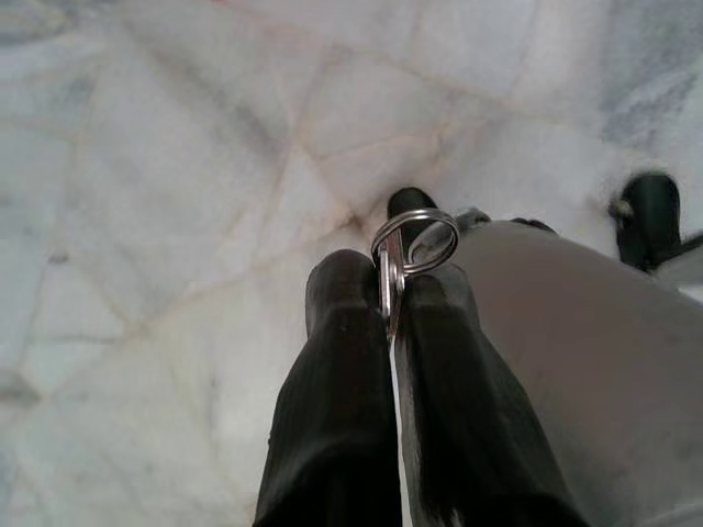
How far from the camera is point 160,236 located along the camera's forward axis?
682 mm

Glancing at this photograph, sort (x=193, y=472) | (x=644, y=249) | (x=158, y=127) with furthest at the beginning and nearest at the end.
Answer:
(x=193, y=472) > (x=158, y=127) > (x=644, y=249)

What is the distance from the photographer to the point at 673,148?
597 mm

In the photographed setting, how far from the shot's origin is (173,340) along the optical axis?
0.71 metres

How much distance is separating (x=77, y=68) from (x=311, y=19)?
35.8 cm

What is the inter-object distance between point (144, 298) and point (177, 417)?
0.678 ft

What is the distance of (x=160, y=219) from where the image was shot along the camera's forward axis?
678 millimetres

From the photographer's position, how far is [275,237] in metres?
0.67

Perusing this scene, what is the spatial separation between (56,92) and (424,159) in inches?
22.01

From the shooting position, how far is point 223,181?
660mm

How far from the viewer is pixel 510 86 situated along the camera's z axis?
0.61 meters

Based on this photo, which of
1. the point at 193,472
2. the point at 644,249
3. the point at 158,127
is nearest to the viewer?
the point at 644,249

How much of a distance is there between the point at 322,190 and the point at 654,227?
440mm

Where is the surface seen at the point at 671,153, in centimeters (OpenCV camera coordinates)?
(42.6, -14.8, 59.8)

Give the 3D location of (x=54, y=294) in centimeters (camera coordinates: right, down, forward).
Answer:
(-48.6, 5.1, 71.7)

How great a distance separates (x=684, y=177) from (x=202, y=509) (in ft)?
2.97

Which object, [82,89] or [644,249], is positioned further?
[82,89]

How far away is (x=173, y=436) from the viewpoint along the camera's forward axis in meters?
0.74

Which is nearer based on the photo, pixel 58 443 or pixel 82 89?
pixel 82 89

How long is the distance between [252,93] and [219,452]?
57.1 centimetres

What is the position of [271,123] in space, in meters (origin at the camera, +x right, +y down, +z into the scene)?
(-0.120, -0.200, 0.641)

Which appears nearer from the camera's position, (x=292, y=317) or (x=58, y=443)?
(x=292, y=317)

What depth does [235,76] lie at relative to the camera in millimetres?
637
